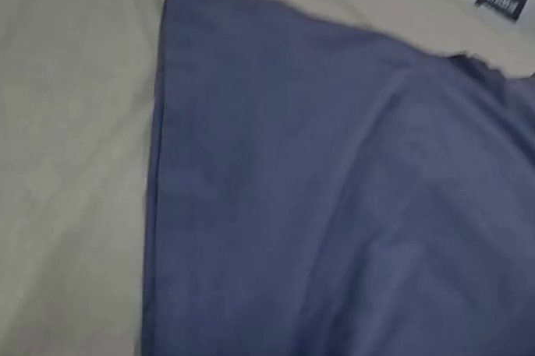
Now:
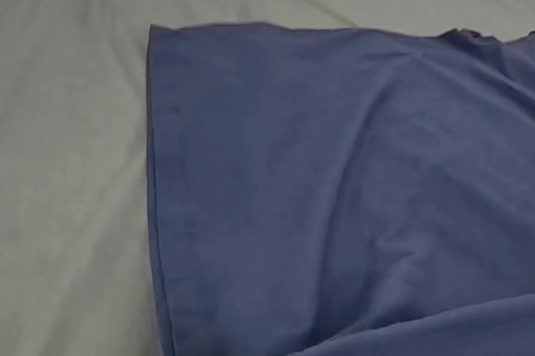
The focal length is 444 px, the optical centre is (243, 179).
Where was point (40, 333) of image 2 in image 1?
[19, 281]
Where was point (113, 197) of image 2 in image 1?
[114, 147]
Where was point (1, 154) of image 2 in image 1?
out of view
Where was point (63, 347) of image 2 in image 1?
[44, 300]
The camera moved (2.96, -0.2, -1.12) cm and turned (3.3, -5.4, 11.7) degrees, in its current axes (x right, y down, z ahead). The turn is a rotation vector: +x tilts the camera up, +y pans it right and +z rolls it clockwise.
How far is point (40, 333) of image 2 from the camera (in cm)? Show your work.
In image 1: (19, 281)
Lens distortion: too large to triangulate
Depth by eye: about 19.8 cm
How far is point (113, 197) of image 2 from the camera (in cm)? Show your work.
In image 1: (114, 147)
Lens distortion: small
With the camera's turn undone = (114, 147) rotated by (-3.3, 5.4, -11.7) degrees = (157, 195)
Shift in x = 157 - 113 = 44 px
Pixels from centre = 157 - 243 = -86 px
Depth = (focal length * move right - pixels from centre * move ahead) / shift = (444 * 2.96 - (-86) * (-1.12)) / 44 = (1314.24 - 96.32) / 44 = 1217.92 / 44 = 27.7 cm
